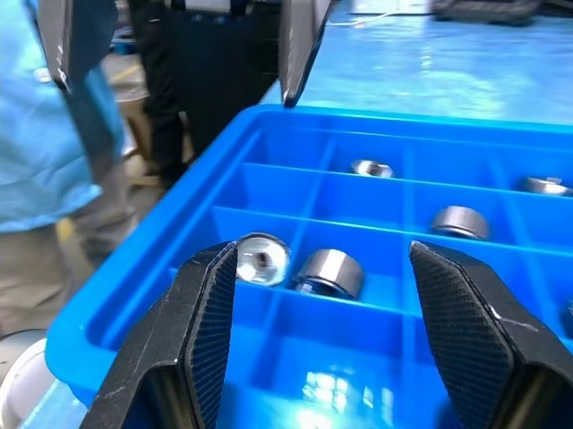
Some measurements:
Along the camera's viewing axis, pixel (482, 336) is 6.7 centimeters out.
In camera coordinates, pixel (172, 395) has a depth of 6.1 centimeters.
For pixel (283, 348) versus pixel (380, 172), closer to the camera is pixel (283, 348).
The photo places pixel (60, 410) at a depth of 14.0 centimeters.
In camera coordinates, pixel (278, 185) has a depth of 22.4 centimeters.
